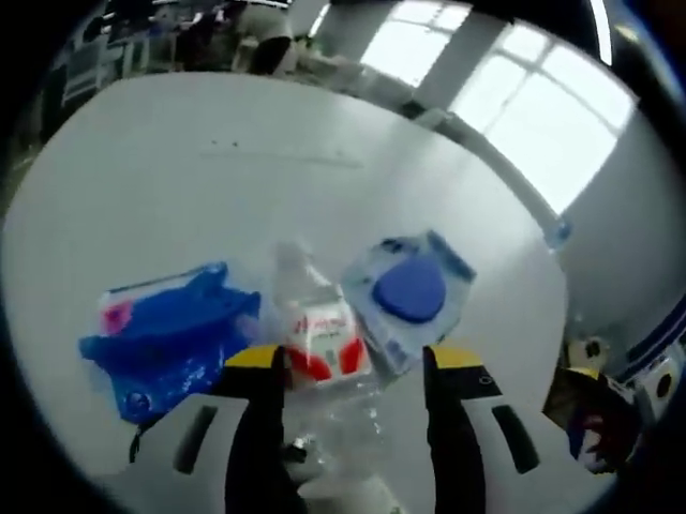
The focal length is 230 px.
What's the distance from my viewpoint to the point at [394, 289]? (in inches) 8.9 inches from the camera.
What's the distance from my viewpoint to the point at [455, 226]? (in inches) 16.5 inches from the camera.
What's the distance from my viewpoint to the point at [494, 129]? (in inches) 71.7 inches from the camera.
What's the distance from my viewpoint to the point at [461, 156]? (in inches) 41.6 inches from the camera.
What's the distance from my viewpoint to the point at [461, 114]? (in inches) 82.3 inches from the camera.
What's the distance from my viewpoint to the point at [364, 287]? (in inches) 8.4 inches from the camera.
